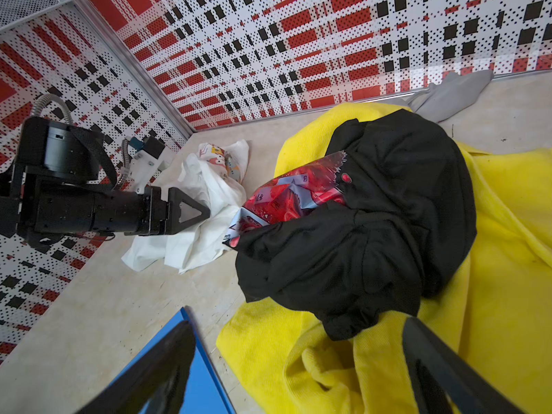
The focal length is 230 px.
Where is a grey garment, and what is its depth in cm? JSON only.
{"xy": [450, 97], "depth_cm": 38.0}
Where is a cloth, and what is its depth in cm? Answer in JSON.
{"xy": [187, 249], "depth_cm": 39.3}
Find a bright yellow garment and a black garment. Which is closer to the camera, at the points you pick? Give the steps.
Bright yellow garment: at (507, 312), depth ≈ 16.3 cm
Black garment: at (351, 262), depth ≈ 19.3 cm
Compare the depths: 16.3 < 19.3
Closer: bright yellow garment
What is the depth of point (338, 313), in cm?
20.4
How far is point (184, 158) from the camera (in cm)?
70.4
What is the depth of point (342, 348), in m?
0.207
